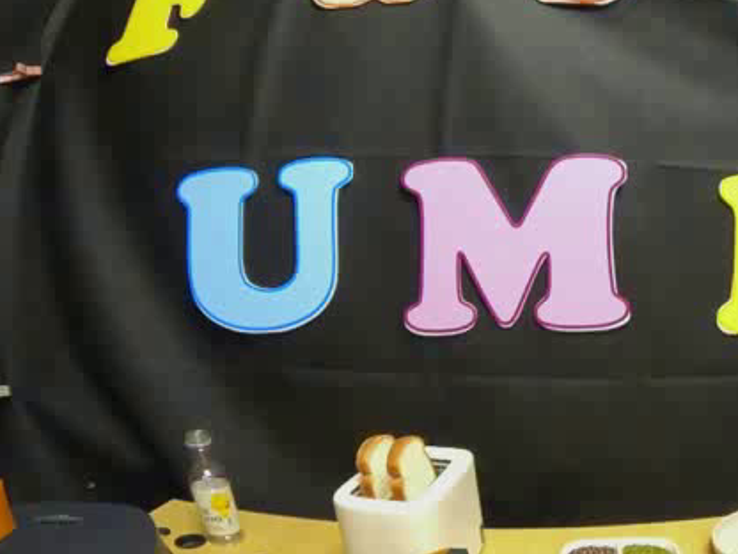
What distance is the surface at x=357, y=425 from the camera at? Round it. Tell me briefly.
I'd estimate 36 inches.
Work out how far the surface at x=242, y=320 is from the surface at x=566, y=153. Round it. Tell me briefly.
Straight line: 24 inches.
The surface at x=698, y=451 is how far from the camera? Round it. Tell me briefly.
Roughly 31 inches from the viewpoint.
Order the surface at x=293, y=98 and the surface at x=712, y=281 by distance to the camera: which is closest? Tell me briefly.
The nearer one is the surface at x=712, y=281.
